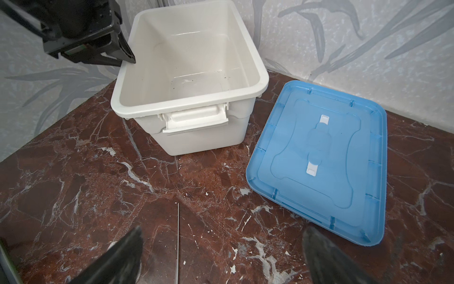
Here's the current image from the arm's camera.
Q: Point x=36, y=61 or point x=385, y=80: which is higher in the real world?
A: point x=36, y=61
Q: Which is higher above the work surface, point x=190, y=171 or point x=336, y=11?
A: point x=336, y=11
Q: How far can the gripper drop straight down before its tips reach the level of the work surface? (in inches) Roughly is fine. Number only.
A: 9
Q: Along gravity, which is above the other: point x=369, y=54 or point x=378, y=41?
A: point x=378, y=41
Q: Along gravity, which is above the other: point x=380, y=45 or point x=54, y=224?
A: point x=380, y=45
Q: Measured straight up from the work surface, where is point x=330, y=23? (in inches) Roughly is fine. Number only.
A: 5
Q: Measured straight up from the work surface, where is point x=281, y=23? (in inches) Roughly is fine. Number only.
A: 4
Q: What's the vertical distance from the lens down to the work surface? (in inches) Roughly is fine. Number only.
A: 13
